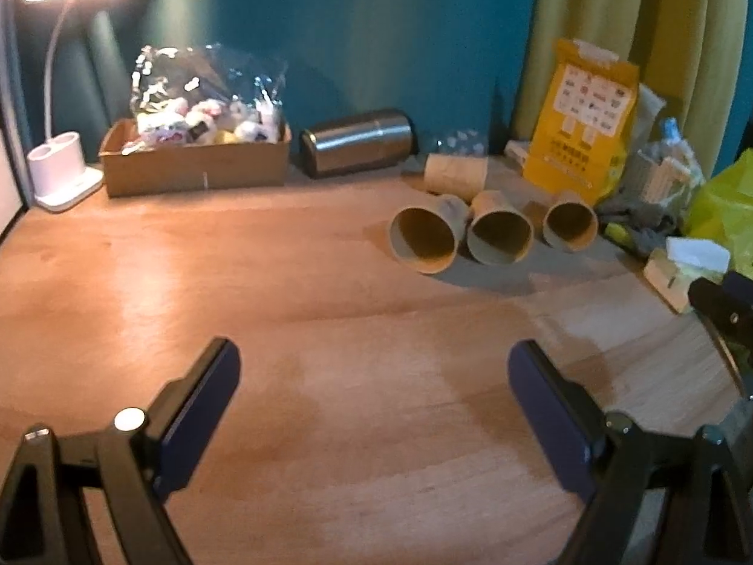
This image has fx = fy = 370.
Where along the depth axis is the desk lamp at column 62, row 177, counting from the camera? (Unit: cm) Roughly 37.6 cm.
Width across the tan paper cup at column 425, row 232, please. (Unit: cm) Approximately 7.6 cm.
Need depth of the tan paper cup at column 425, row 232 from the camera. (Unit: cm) Roughly 41.2 cm from the viewpoint.
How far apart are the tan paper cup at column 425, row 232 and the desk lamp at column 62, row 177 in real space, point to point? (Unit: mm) Looks like 495 mm.
